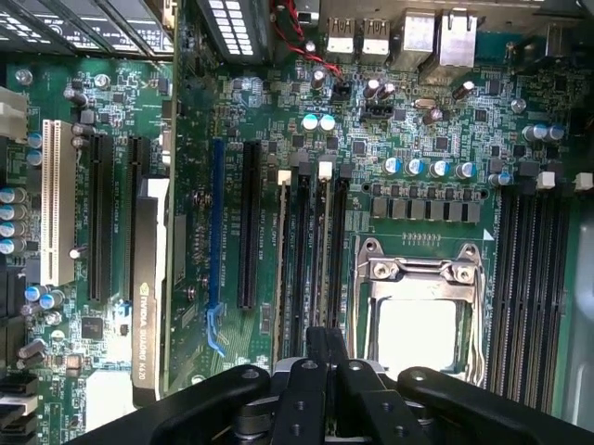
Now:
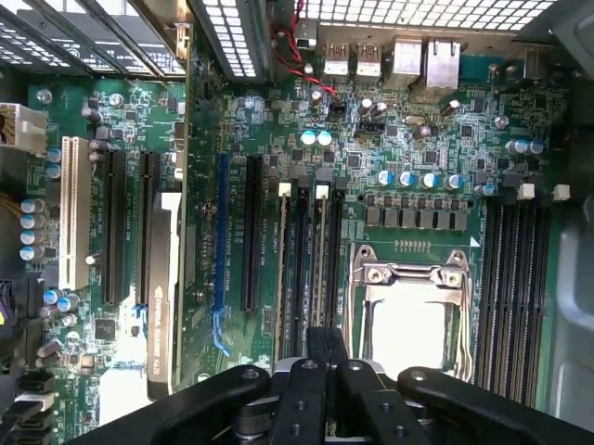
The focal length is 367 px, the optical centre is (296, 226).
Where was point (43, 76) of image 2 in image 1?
[22, 54]
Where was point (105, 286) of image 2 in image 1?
[91, 282]
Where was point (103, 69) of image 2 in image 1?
[88, 47]
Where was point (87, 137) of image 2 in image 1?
[71, 121]
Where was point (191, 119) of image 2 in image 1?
[180, 95]
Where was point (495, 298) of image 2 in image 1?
[509, 296]
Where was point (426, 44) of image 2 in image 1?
[439, 19]
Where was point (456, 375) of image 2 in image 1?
[466, 378]
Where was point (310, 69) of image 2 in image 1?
[312, 47]
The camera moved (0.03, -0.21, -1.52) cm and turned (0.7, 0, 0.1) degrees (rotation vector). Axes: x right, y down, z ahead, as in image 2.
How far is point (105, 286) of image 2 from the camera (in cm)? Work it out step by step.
In image 1: (91, 282)
Lens distortion: small
Without the rotation = (91, 282) rotated by (-0.7, 0, -0.1) degrees = (91, 287)
Disparity in x = 91 - 105 = -14 px
Pixels from centre = 91 - 296 = -205 px
Depth = (focal length * move right - pixels from centre * move ahead) / disparity = (367 * 0.03 - (-205) * (-1.52)) / (-14) = (11.01 - 311.6) / (-14) = -300.59 / (-14) = 21.5 cm
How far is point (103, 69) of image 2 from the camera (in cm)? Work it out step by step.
In image 1: (88, 47)
Lens distortion: small
Without the rotation = (88, 47) rotated by (-0.7, 0, -0.1) degrees = (89, 53)
Disparity in y = 53 - 69 = -16 px
Pixels from centre = 53 - 226 = -173 px
Depth = (focal length * move down - pixels from centre * move ahead) / disparity = (367 * (-0.21) - (-173) * (-1.52)) / (-16) = (-77.07 - 262.96) / (-16) = -340.03 / (-16) = 21.3 cm
